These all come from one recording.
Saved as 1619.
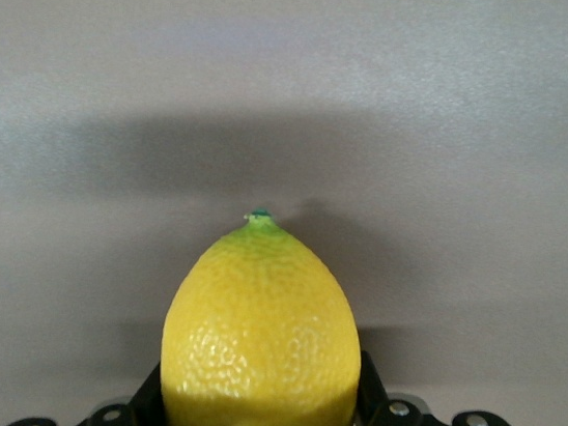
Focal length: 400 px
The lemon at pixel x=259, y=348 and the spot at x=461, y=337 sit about 9.2 cm from each other.
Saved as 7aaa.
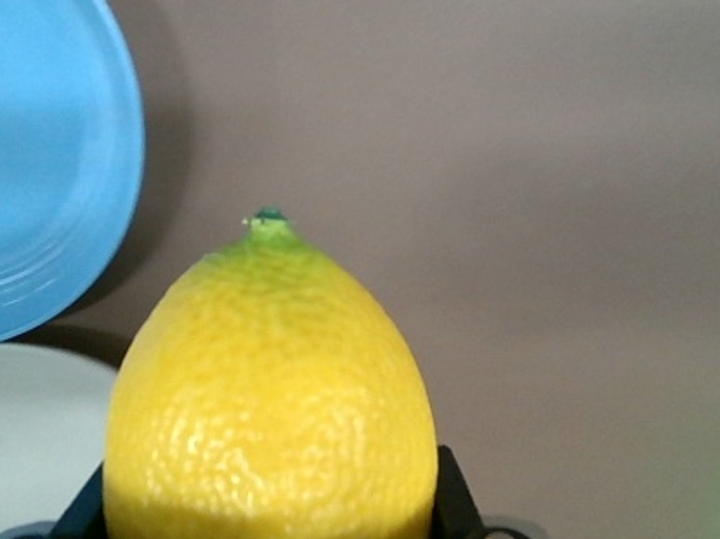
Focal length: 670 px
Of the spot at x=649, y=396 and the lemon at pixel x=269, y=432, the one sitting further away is the spot at x=649, y=396.
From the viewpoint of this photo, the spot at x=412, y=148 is 28.3 cm away.
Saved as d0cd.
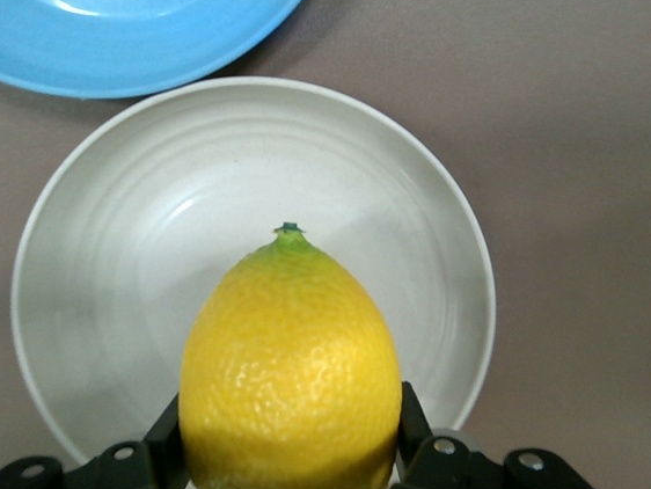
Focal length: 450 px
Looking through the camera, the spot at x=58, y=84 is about 16.8 cm away.
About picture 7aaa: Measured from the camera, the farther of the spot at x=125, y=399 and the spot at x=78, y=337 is the spot at x=78, y=337.
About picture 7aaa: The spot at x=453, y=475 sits 14.1 cm from the camera.
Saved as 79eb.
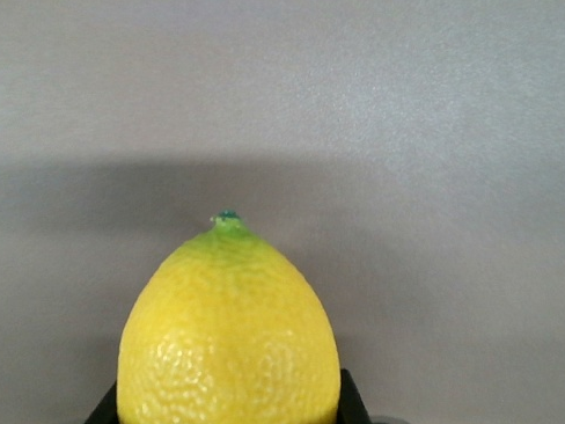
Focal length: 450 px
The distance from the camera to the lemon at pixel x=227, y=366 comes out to 10.3 cm.
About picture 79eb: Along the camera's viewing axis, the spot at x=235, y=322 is 10.8 cm out.
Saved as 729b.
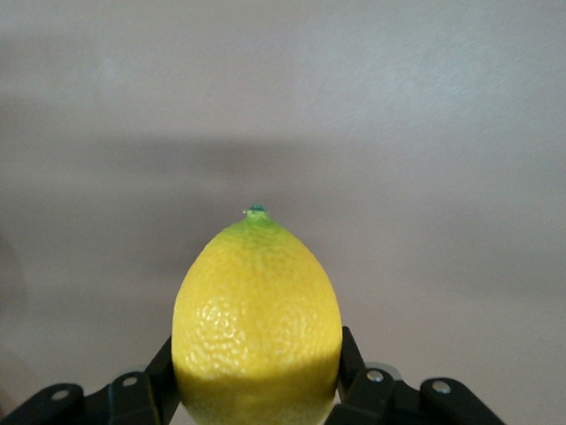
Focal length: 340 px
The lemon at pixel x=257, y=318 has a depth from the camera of 10.5 cm.
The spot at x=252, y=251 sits 11.7 cm from the camera.
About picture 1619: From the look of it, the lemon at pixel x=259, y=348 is 10.4 cm from the camera.
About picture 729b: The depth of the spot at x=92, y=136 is 31.3 cm.
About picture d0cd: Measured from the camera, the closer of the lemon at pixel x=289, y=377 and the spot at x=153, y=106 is the lemon at pixel x=289, y=377.
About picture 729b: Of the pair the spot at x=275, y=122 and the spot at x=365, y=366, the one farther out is the spot at x=275, y=122.
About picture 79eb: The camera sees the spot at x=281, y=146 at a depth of 16.9 cm.
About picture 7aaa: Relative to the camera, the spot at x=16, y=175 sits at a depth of 26.7 cm.
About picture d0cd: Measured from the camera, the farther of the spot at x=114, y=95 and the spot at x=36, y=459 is the spot at x=114, y=95.
